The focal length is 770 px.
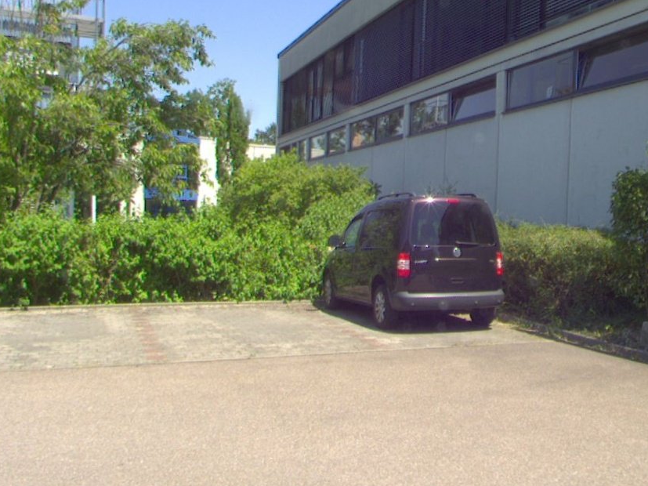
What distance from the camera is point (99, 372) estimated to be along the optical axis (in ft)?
26.0

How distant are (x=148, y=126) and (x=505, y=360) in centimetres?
1020

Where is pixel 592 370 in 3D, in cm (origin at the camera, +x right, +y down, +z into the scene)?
(289, 131, 797)

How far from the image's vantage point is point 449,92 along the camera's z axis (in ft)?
66.2

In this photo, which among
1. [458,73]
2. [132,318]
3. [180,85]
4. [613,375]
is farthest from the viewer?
[458,73]

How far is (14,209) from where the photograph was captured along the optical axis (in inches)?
613

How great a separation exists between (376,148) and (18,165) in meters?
13.4

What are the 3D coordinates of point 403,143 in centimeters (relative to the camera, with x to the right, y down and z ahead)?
(244, -290, 2307)

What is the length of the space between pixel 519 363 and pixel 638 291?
218cm

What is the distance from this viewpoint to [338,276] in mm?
12935

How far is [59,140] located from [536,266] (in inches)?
371

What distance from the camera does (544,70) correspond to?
17.4 meters

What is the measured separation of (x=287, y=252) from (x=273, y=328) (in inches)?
137

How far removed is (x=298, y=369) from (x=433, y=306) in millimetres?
2827

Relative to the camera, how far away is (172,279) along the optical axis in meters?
14.2

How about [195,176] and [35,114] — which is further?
[195,176]

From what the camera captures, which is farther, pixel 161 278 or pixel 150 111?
pixel 150 111

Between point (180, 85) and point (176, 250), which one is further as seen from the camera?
point (180, 85)

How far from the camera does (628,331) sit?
9.40m

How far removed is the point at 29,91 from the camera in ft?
42.8

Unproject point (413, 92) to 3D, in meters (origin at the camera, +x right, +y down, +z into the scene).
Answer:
(2.66, -4.27, 22.39)

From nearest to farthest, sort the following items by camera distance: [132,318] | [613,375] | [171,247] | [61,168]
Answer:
1. [613,375]
2. [132,318]
3. [171,247]
4. [61,168]

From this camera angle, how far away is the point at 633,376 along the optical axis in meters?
7.65
